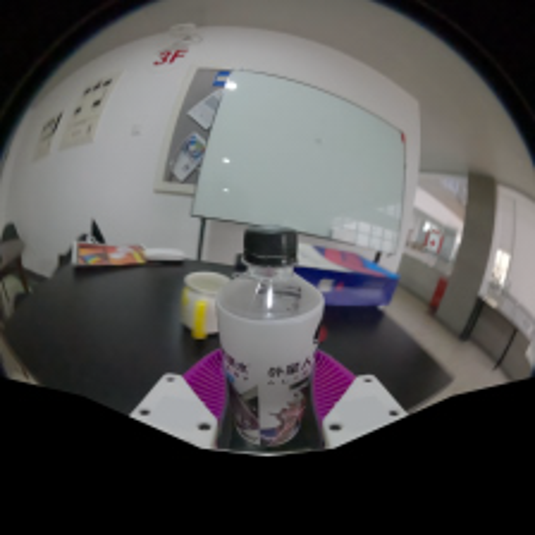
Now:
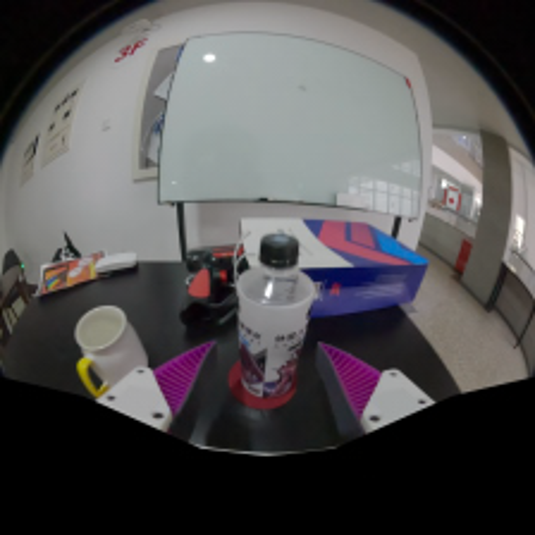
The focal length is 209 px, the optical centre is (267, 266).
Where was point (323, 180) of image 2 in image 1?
[324, 217]
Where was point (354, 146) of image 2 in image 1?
[350, 193]
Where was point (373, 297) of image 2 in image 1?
[362, 296]
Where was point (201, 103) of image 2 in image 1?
[239, 138]
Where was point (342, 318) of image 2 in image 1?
[343, 306]
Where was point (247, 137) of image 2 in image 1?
[271, 175]
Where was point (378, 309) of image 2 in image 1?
[365, 305]
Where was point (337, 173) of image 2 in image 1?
[335, 213]
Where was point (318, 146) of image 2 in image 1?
[323, 191]
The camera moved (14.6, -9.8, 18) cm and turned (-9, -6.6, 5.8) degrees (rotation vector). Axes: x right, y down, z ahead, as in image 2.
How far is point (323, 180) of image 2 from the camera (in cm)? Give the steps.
Same point in image 1: (324, 217)
Lens distortion: too large to triangulate
Depth by eye ≈ 76.4 cm
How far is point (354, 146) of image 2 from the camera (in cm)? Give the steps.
Same point in image 1: (350, 193)
Lens distortion: too large to triangulate
Depth by eye ≈ 72.1 cm
